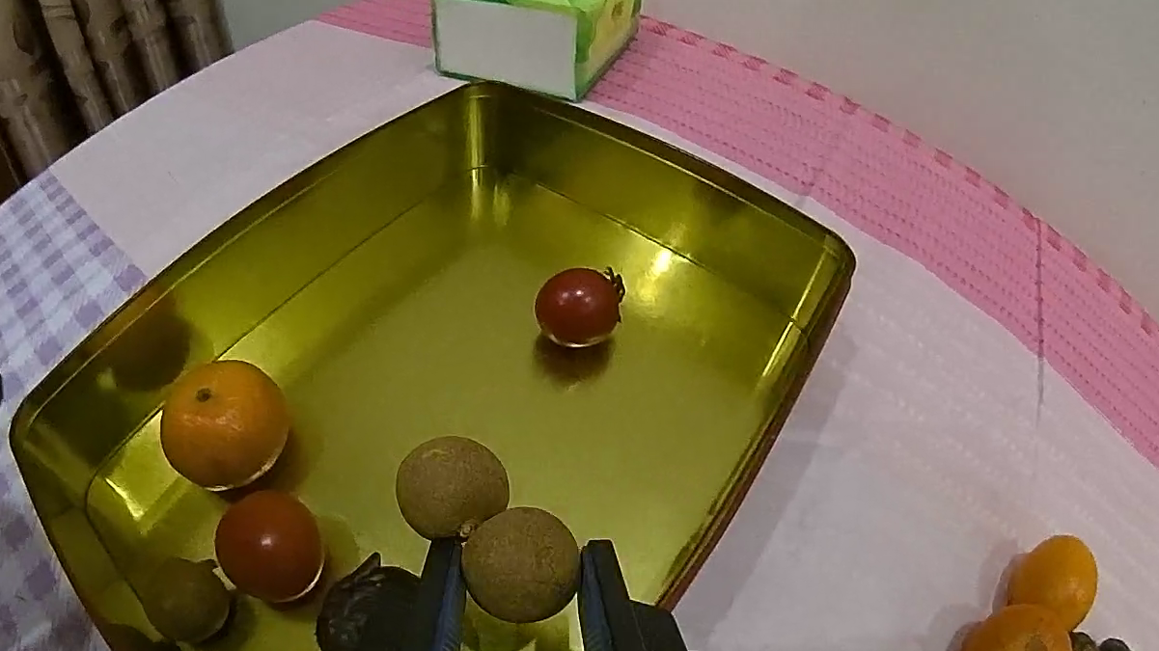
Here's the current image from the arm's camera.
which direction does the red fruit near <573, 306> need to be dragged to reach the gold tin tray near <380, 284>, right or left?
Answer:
left
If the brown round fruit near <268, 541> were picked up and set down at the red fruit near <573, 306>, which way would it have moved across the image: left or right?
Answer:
right
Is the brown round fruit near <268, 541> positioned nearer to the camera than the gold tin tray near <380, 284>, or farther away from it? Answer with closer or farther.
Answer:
closer
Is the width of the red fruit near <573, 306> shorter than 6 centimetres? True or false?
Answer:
true
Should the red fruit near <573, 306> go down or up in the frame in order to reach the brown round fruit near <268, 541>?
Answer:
down
